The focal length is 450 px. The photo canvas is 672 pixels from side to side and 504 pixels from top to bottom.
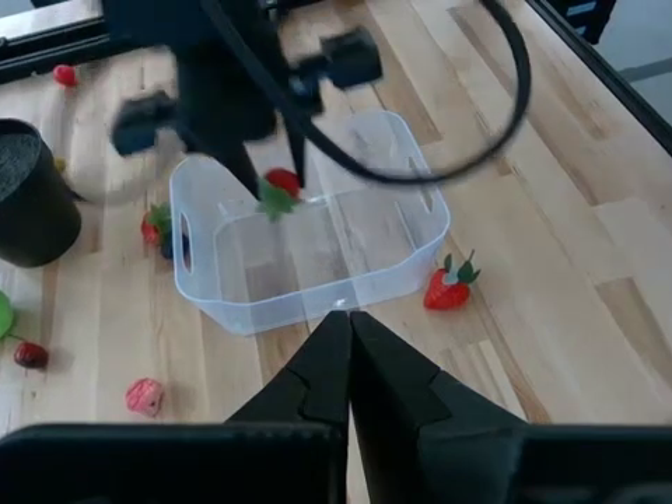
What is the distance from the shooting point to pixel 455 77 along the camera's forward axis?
0.504 meters

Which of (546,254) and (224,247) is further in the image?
(224,247)

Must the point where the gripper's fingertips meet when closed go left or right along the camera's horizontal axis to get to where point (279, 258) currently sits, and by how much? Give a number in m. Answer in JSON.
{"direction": "left", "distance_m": 0.055}

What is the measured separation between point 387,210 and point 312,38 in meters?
0.288

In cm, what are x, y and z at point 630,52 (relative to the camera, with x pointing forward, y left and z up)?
(179.3, -113.3, 76.9)

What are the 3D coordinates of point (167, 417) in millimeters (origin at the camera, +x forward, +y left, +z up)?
(330, 126, -124)

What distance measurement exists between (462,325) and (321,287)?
0.372 ft

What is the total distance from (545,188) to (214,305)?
30.4cm

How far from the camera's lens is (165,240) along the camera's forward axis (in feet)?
1.312

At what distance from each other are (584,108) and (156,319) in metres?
0.454

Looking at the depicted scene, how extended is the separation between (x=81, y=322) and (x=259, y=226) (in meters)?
0.176

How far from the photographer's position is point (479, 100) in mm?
482

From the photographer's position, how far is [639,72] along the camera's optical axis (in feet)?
5.676

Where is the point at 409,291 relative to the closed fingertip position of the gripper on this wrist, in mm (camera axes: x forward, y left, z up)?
(258, -54, -12)

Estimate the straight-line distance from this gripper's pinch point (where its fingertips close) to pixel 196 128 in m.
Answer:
0.224

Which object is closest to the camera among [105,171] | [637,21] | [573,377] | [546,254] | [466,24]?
[573,377]

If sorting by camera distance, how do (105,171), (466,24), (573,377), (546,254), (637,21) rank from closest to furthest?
(573,377) < (546,254) < (105,171) < (466,24) < (637,21)

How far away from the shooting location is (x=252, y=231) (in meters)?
0.416

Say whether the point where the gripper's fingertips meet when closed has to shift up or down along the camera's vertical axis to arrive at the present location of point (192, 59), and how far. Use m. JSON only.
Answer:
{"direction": "up", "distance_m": 0.132}

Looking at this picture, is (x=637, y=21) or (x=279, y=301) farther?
(x=637, y=21)

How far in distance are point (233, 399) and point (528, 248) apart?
26.5cm

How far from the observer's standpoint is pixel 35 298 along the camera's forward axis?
1.302ft

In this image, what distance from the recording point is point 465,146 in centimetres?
44.8

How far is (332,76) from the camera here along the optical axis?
9.60 inches

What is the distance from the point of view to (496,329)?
0.346 metres

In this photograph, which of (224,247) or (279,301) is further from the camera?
(224,247)

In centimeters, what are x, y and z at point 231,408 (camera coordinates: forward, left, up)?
(33.0, 7.7, -11.5)
